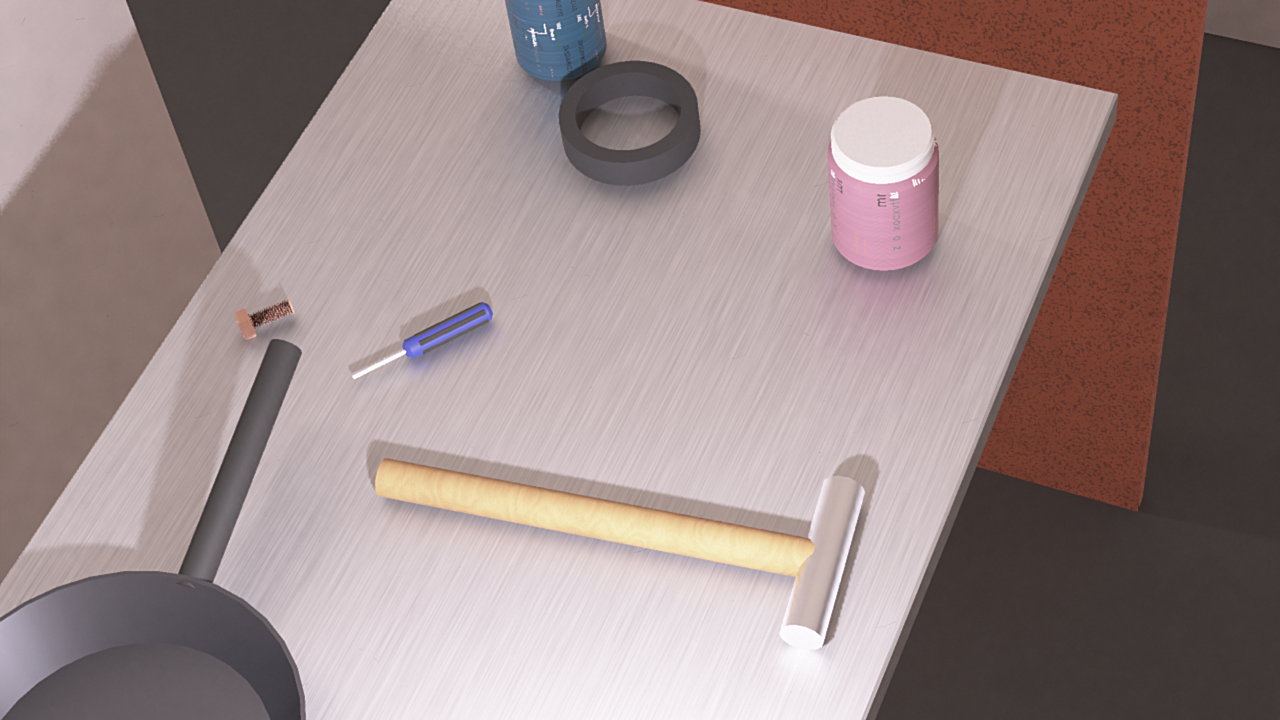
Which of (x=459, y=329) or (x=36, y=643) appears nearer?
(x=36, y=643)

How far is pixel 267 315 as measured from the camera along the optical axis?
1.557 m

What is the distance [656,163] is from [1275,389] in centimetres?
116.3

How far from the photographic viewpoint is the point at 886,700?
233.7 cm

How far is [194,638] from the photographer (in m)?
1.408

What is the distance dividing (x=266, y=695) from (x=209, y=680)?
0.042 metres

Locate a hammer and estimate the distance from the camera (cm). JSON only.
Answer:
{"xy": [661, 531], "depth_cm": 140.7}

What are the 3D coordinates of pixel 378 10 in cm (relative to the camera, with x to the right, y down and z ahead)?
(-34.8, -46.5, 303.9)

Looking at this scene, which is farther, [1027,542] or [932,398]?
[1027,542]

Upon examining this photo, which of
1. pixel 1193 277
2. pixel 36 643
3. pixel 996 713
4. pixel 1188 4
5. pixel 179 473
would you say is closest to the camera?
pixel 36 643

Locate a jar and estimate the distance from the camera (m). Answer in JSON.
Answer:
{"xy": [884, 183], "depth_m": 1.476}

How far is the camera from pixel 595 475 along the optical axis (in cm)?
146.6

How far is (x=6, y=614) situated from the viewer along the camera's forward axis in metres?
1.392

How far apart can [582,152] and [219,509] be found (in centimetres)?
37.7

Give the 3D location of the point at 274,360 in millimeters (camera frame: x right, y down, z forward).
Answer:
(-233, 0, 1456)

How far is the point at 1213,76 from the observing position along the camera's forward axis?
9.243ft

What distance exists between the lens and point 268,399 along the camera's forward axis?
4.744 feet

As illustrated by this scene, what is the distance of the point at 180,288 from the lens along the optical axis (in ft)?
7.425

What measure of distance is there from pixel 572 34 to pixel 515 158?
98mm
